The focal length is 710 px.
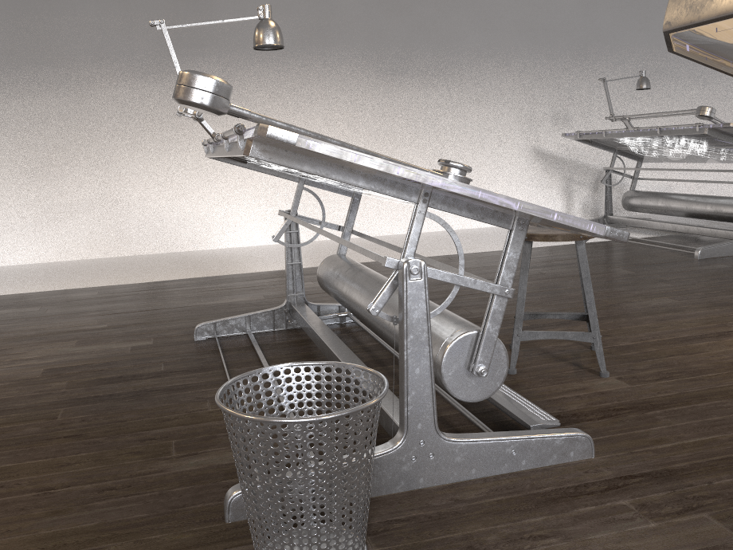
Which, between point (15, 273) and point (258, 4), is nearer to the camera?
point (15, 273)

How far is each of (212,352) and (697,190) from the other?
6.65 metres

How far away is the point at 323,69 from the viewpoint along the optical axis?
656 cm

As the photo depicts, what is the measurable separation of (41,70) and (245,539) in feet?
18.0

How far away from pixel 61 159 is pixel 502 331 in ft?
14.8

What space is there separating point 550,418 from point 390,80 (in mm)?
5259

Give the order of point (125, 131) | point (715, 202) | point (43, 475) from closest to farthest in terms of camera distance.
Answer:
point (43, 475)
point (715, 202)
point (125, 131)

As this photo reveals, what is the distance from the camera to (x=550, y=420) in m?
2.01

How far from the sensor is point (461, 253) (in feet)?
5.93

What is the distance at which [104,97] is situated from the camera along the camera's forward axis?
239 inches

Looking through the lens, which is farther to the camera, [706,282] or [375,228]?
[375,228]

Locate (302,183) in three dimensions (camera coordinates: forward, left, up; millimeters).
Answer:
(3277, 300, 427)

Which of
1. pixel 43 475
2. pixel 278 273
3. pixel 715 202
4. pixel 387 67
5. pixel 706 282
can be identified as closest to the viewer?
pixel 43 475

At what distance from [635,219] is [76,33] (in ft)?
16.8

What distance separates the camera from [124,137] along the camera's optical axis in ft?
20.3

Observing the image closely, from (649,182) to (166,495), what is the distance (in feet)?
23.3

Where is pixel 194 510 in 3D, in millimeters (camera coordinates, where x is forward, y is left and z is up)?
(1740, 416, -569)

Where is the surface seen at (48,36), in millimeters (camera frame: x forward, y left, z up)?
(5872, 2715, 2033)

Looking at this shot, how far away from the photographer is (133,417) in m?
2.37

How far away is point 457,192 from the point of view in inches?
60.7

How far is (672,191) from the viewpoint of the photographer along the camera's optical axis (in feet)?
25.7

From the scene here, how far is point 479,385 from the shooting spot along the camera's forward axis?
191cm

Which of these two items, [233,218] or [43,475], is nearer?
[43,475]
